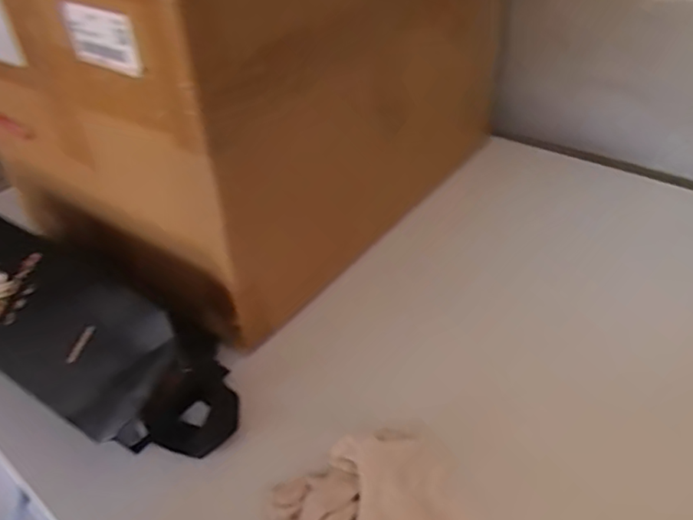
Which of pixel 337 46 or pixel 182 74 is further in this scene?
pixel 337 46

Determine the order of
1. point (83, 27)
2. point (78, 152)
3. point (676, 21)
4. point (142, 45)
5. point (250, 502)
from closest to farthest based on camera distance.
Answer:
point (142, 45)
point (83, 27)
point (250, 502)
point (78, 152)
point (676, 21)

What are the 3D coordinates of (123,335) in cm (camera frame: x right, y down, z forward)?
(-18.0, 6.1, 48.0)

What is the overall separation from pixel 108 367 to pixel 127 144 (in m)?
0.209

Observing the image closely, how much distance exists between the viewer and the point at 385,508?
42.1cm

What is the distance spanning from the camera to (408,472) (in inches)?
17.42

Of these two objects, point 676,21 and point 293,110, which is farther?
point 676,21

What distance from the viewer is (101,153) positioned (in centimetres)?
58.7

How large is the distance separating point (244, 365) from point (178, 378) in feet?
0.291

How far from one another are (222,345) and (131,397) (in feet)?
0.331

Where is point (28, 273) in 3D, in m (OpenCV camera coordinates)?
(-0.291, 0.012, 0.541)

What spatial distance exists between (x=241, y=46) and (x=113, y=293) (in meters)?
0.232

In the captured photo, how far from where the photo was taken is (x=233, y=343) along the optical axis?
1.822 ft

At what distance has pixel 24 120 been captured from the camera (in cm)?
58.4

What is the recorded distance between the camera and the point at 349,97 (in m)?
0.585

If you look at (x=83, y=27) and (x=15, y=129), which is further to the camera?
(x=15, y=129)

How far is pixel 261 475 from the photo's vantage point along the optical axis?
512 mm

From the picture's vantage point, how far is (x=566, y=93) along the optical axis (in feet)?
2.534

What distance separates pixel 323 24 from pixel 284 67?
6.3 centimetres

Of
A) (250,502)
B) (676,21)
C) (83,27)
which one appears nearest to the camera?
(83,27)

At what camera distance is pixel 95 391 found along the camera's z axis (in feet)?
1.563

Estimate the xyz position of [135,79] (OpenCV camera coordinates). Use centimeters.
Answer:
(-16.3, -14.0, 44.2)

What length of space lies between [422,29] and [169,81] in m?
0.332
